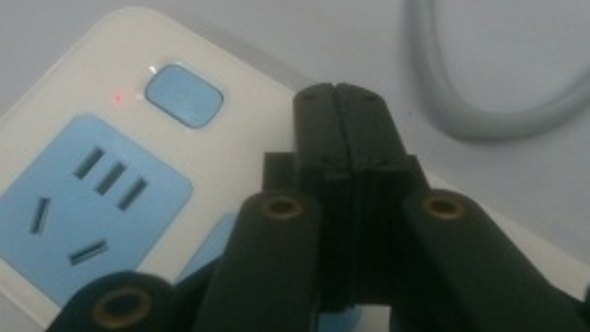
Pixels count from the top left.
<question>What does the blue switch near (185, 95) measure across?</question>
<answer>about 12 millimeters</answer>
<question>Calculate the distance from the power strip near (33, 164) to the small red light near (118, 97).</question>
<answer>about 23 millimeters</answer>
